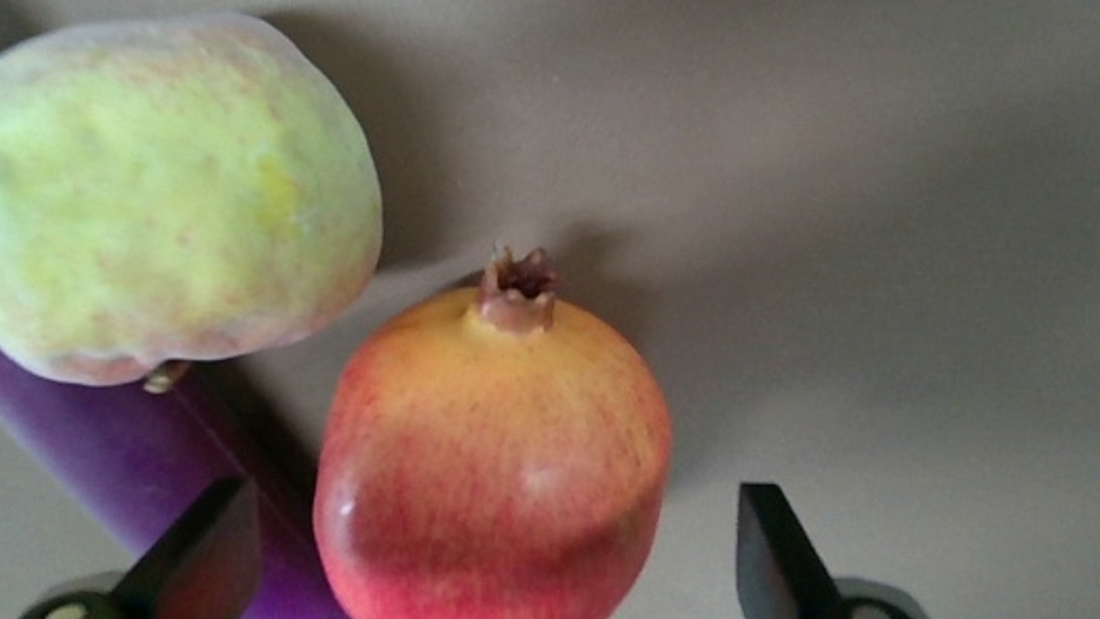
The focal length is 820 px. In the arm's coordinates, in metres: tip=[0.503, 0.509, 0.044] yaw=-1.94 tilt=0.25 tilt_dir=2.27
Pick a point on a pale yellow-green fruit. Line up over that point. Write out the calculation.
Pale yellow-green fruit: at (148, 192)
Where the gripper would land: (505, 501)
Gap right in the image ≈ -0.054 m
Gap up in the image ≈ 0.069 m
Image right, in the arm's axes = (cos(yaw), sin(yaw)) = (cos(-1.94), sin(-1.94)) = (-0.361, -0.933)
Image up, in the arm's axes = (-sin(yaw), cos(yaw)) = (0.933, -0.361)
Move = gap right × image right + gap up × image up = -0.054 × (-0.361, -0.933) + 0.069 × (0.933, -0.361) = (0.084, 0.025) m
New position = tip + move = (0.503, 0.509) + (0.084, 0.025) = (0.587, 0.534) m
Length of the move = √(0.084² + 0.025²) = 0.088 m
Lined up to begin with (within 0.02 m)? 0.088 ≥ 0.02, so no
